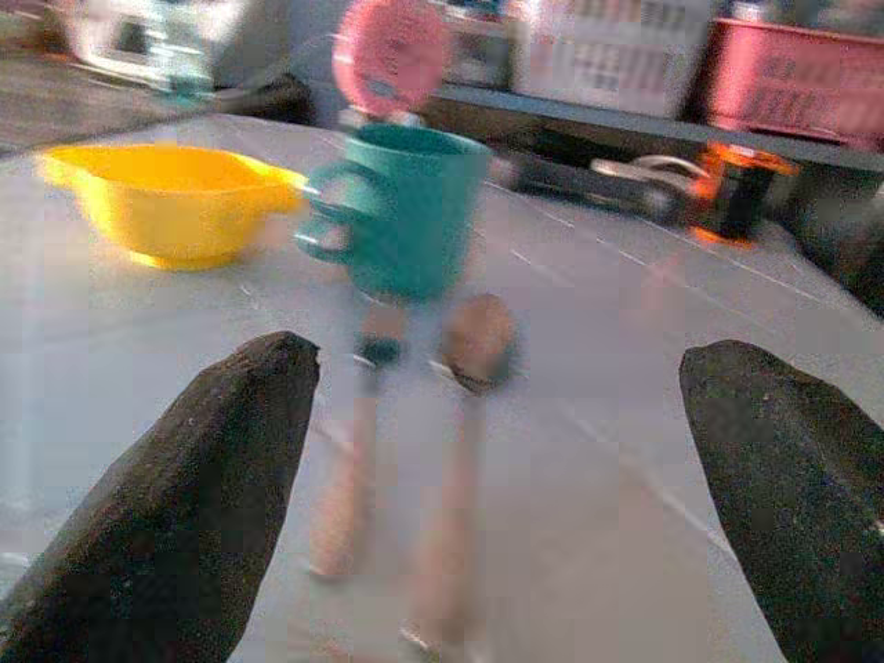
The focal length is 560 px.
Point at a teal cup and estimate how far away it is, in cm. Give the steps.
Pixel: (409, 178)
Edge pixels: (304, 189), (470, 229)
Size in the image = sqrt((470 - 304)**2 + (229 - 189)**2) = 171 px
Actual size ~ 9.3 cm
Depth = focal length * actual size / size in the image = 560 * 9.3 / 171 = 30.5 cm
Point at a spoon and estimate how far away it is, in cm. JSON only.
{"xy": [479, 337], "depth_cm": 28.2}
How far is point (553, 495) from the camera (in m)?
0.217
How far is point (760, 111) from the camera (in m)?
0.714
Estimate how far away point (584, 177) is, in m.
0.593
